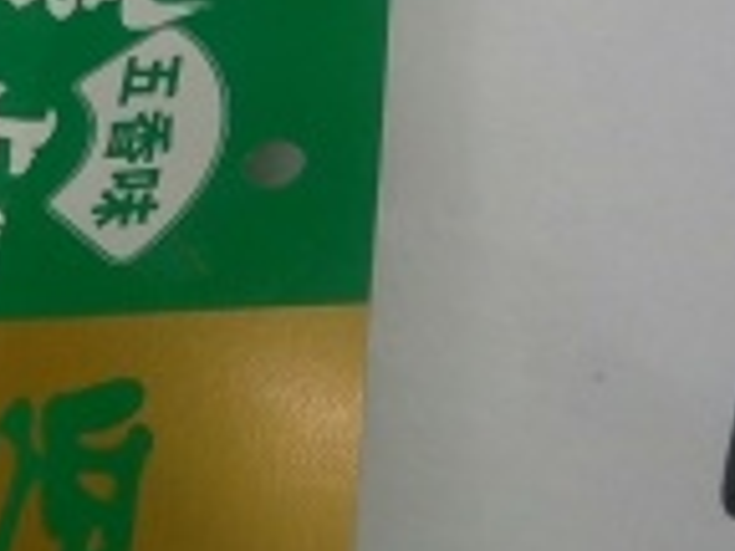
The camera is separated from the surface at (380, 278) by 6.6 in.
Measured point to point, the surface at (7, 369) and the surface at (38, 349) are 0.2 in apart.
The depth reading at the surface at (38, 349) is 5.4 in.
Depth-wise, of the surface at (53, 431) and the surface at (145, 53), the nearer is the surface at (53, 431).
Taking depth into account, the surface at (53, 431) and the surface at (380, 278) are 2.3 in apart.
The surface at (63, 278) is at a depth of 5.6 in.
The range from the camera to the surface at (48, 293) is 5.6 in.
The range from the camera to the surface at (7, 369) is 5.4 in.
